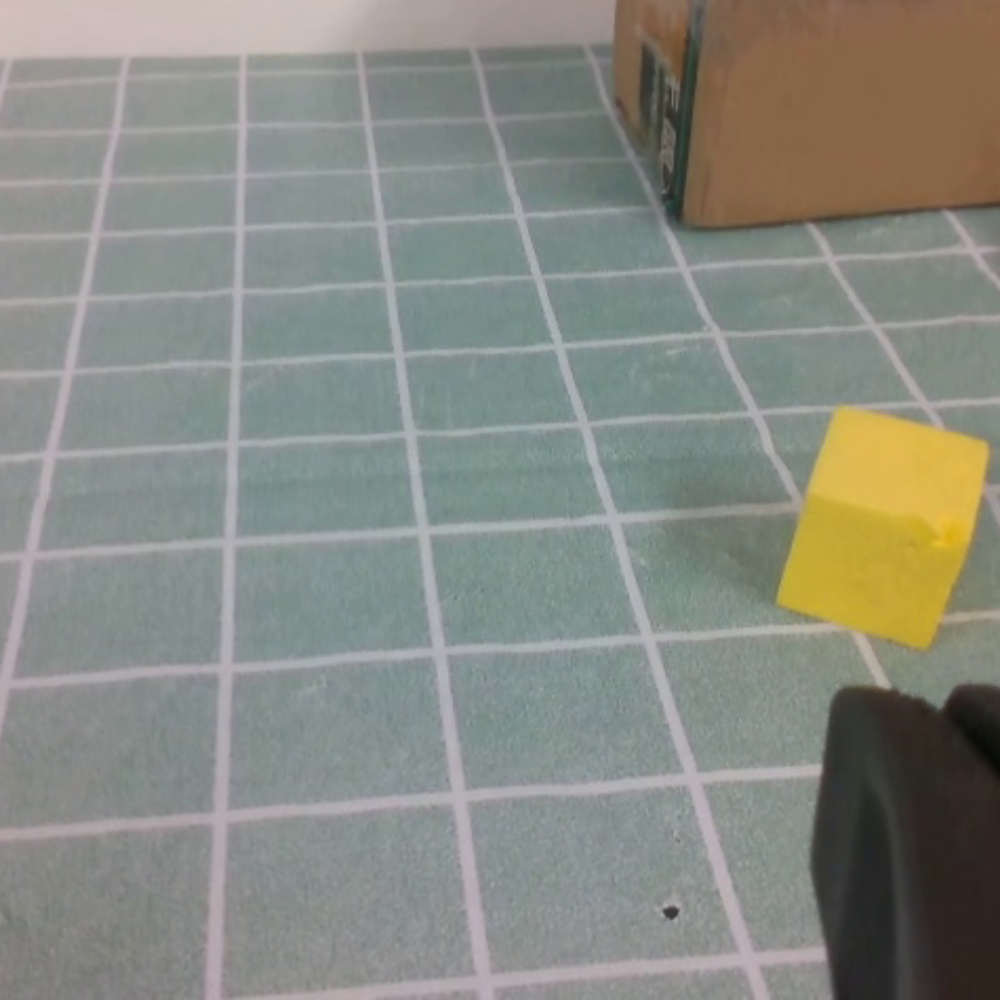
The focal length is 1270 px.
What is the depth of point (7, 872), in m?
0.25
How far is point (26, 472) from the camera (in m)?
0.34
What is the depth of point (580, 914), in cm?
24.2
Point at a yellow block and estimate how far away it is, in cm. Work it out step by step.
Position in the image: (885, 546)
Endpoints: (856, 630), (916, 423)
Span in the image = sqrt((916 - 856)^2 + (630 - 423)^2) = 216 px
Real span ≈ 4.9 cm
Depth = focal length * real span / span in the image = 1270 * 4.9 / 216 = 28.8 cm
